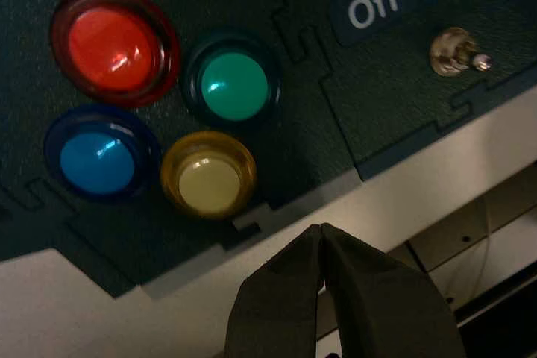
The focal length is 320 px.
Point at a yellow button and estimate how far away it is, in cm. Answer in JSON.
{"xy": [209, 184], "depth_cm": 11.0}
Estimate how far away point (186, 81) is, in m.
0.10
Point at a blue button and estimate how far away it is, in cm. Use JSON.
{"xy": [98, 163], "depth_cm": 9.9}
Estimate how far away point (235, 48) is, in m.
0.10
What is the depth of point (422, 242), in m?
0.42
